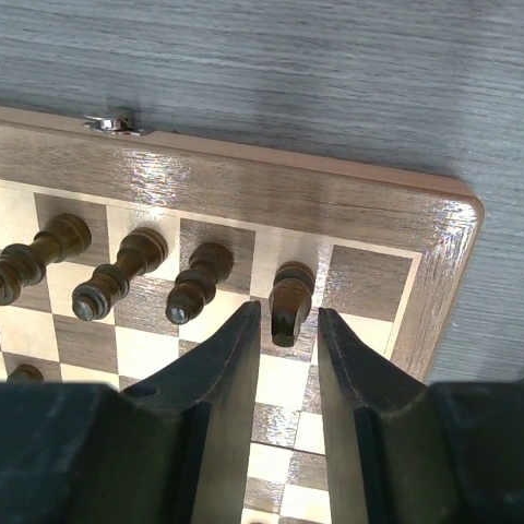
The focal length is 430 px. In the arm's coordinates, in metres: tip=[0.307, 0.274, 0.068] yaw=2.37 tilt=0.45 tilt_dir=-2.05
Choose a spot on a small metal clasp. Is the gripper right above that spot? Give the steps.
Small metal clasp: pixel (117, 122)
Going straight down, the gripper lands at: (287, 313)
Gap right in the image ≈ -0.072 m
Gap up in the image ≈ 0.058 m
Image right, in the arm's axes = (cos(yaw), sin(yaw)) = (cos(2.37), sin(2.37)) = (-0.717, 0.697)
Image up, in the arm's axes = (-sin(yaw), cos(yaw)) = (-0.697, -0.717)
Move = gap right × image right + gap up × image up = -0.072 × (-0.717, 0.697) + 0.058 × (-0.697, -0.717) = (0.011, -0.092) m
Target = tip + move = (0.307, 0.274) + (0.011, -0.092) = (0.318, 0.182) m
Length of the move = √(0.011² + (-0.092)²) = 0.093 m
Lined up (within 0.02 m)? 0.093 ≥ 0.02, so no
